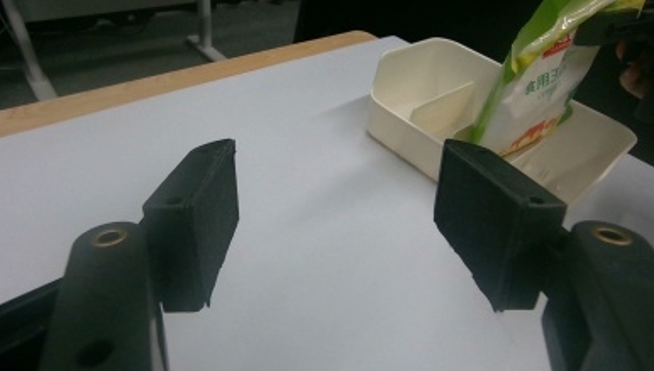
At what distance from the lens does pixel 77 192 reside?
299mm

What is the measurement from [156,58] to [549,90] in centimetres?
184.7

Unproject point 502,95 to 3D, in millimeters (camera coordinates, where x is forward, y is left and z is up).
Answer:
(297, -140, 72)

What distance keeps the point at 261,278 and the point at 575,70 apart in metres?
0.311

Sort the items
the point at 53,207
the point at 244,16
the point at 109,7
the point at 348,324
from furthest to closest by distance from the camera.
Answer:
the point at 244,16 > the point at 109,7 > the point at 53,207 > the point at 348,324

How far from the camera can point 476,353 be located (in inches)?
10.48

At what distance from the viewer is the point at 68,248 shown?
0.262 m

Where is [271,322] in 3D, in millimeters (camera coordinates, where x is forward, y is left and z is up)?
(253, 38, -95)

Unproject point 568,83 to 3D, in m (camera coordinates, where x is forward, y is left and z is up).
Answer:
(0.323, -0.209, 0.088)

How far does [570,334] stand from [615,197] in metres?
0.476

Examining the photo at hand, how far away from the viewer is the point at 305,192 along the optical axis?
0.351 m

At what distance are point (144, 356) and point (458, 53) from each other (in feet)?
1.568

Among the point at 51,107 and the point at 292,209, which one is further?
the point at 51,107

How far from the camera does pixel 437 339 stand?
268 millimetres

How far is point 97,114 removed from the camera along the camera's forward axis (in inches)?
14.73

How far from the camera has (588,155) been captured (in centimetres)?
38.8

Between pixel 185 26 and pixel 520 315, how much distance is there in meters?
2.253

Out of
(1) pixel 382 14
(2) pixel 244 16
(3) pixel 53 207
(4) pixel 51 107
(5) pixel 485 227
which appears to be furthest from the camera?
(2) pixel 244 16

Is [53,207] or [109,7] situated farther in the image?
[109,7]

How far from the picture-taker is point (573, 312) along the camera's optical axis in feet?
0.222

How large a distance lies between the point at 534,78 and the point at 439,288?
18.4cm

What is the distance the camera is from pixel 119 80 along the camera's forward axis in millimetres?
1567

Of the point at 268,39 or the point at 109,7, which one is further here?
the point at 268,39
